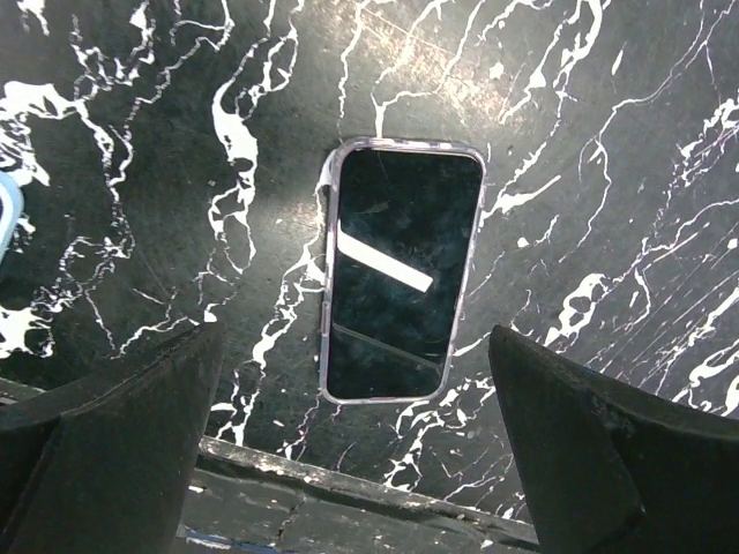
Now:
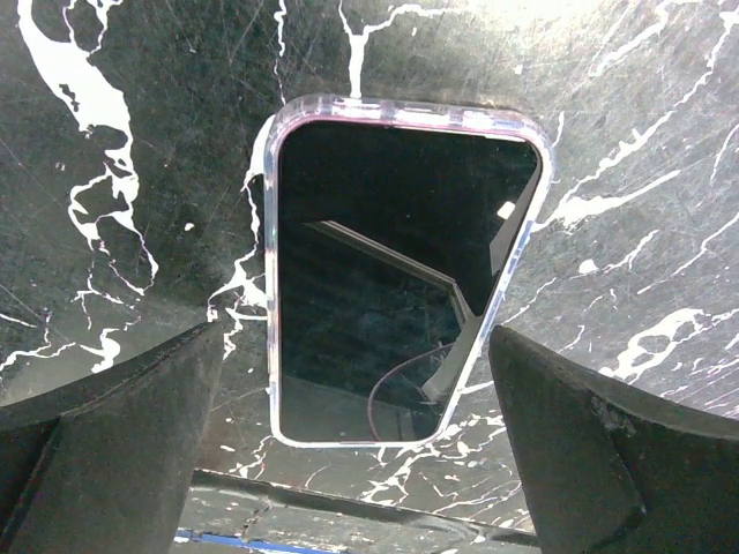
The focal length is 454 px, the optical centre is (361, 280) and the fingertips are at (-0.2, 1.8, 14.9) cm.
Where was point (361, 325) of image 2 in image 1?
[384, 287]
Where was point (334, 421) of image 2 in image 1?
[366, 377]
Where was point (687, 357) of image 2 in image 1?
[606, 315]
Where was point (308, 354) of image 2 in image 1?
[350, 313]
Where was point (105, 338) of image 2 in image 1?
[208, 312]
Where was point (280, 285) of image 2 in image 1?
[334, 256]
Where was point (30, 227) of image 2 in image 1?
[182, 224]
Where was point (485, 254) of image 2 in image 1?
[457, 230]
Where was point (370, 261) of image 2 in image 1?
[389, 237]
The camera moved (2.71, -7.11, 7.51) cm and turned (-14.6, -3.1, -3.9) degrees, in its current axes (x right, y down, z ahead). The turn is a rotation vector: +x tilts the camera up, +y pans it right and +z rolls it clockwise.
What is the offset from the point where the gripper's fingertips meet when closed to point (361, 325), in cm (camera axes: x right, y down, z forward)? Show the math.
Match in image 1: (384, 287)
Lens distortion: small
Corrected for the turn = (384, 287) rotated by (14.6, 3.1, 3.9) degrees = (413, 172)
Parallax in y = 172 - 325 = -153 px
Pixels from centre = 172 - 280 = -108 px
Depth = (focal length × move down - pixels from centre × move ahead) / parallax = (454 × (-7.11) - (-108) × 7.51) / (-153) = (-3227.94 - (-811.08)) / (-153) = -2416.86 / (-153) = 15.8 cm
Right of the camera = (x - centre x) × depth / focal length = (361 - 361) × 15.8 / 454 = 0.0 cm
Down from the camera = (y - centre y) × depth / focal length = (325 - 280) × 15.8 / 454 = 1.6 cm
Offset = (right, down, depth) - fingertips = (0.0, 1.6, 15.8) - (-0.2, 1.8, 14.9) = (0.2, -0.2, 0.9) cm
If I closed now, would that point be between the fingertips? maybe
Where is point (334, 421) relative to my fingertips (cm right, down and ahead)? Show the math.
Match in image 1: (366, 377)
Lens distortion: small
Corrected for the turn = (366, 377) rotated by (14.6, 3.1, 3.9) degrees = (388, 261)
Parallax in y = 261 - 421 = -160 px
Pixels from centre = 261 - 280 = -19 px
Depth = (focal length × move down - pixels from centre × move ahead) / parallax = (454 × (-7.11) - (-19) × 7.51) / (-160) = (-3227.94 - (-142.69)) / (-160) = -3085.25 / (-160) = 19.3 cm
Right of the camera = (x - centre x) × depth / focal length = (334 - 361) × 19.3 / 454 = -1.1 cm
Down from the camera = (y - centre y) × depth / focal length = (421 - 280) × 19.3 / 454 = 6.0 cm
Offset = (right, down, depth) - fingertips = (-1.1, 6.0, 19.3) - (-0.2, 1.8, 14.9) = (-0.9, 4.2, 4.4) cm
If I closed now, would that point be between the fingertips? no
